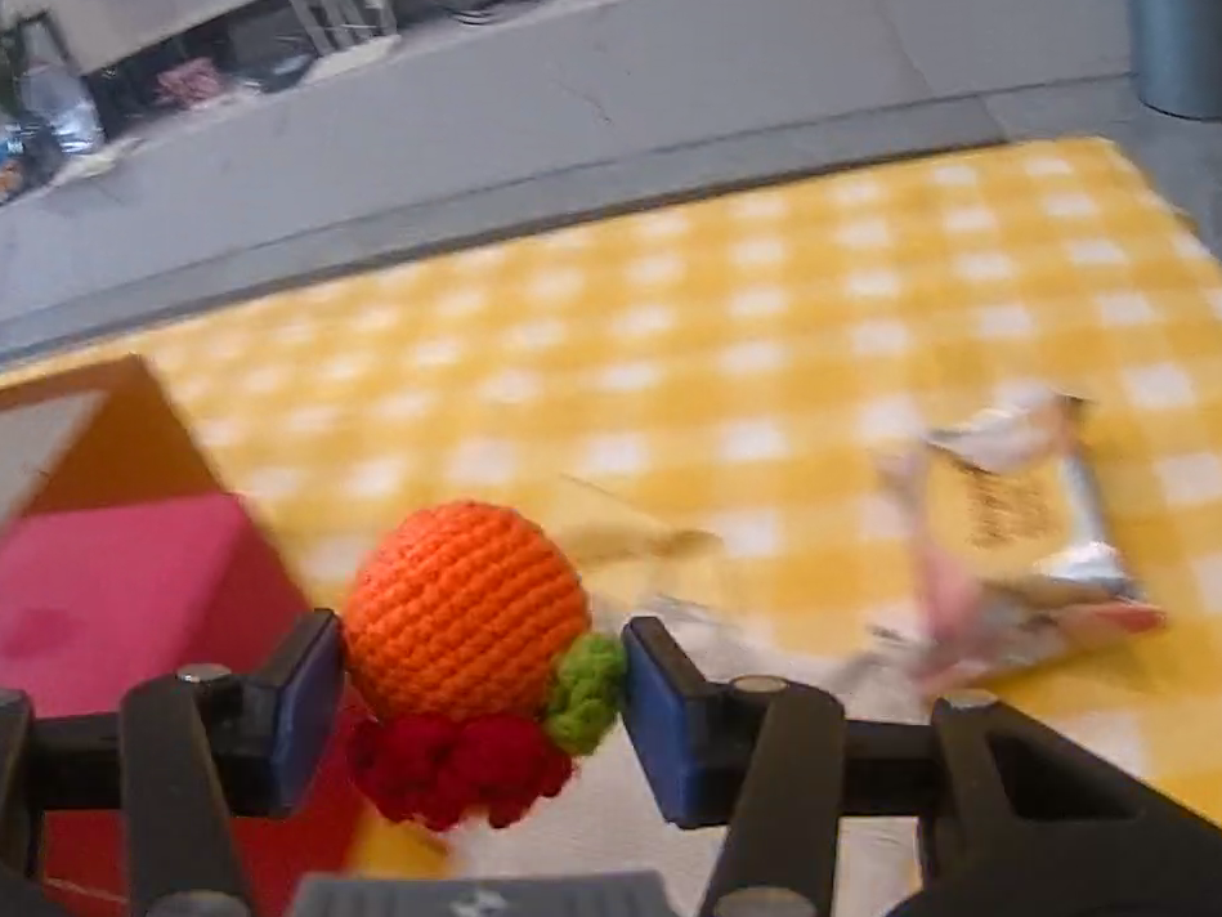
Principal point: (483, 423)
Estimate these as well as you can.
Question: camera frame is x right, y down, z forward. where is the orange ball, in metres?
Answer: (-0.003, 0.027, 0.126)

